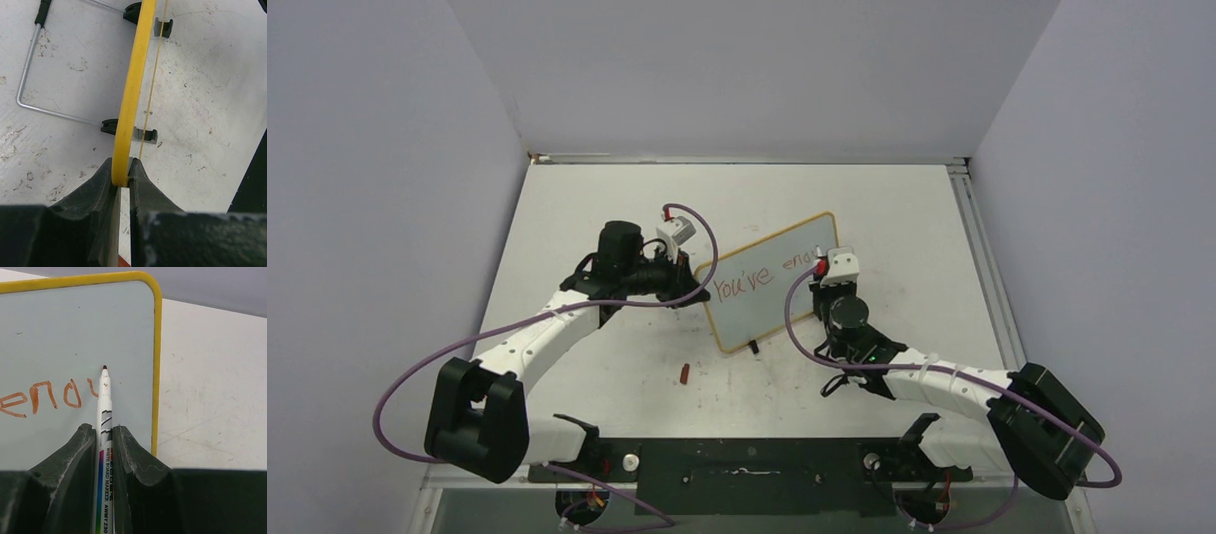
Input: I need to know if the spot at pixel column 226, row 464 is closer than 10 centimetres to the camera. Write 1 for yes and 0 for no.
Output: 0
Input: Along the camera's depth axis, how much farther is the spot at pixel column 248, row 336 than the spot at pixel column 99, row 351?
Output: Roughly 32.4 centimetres.
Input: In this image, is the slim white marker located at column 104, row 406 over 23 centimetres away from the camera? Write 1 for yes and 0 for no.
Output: 0
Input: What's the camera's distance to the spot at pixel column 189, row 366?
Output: Roughly 41.4 centimetres.
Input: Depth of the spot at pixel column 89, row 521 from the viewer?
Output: Roughly 10.0 centimetres.
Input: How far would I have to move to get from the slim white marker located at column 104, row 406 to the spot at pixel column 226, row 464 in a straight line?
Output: Roughly 23.6 centimetres.
